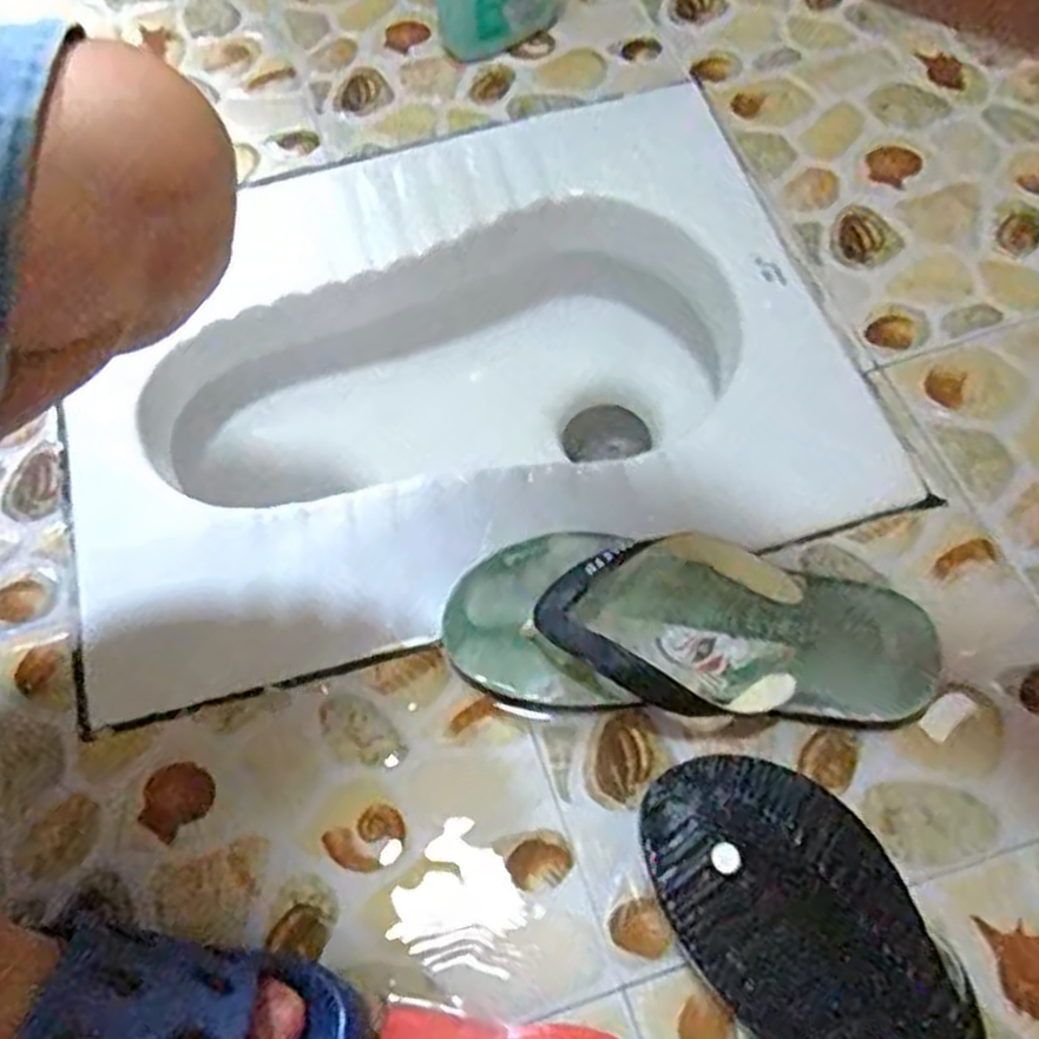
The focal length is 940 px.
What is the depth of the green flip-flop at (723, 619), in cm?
52.7
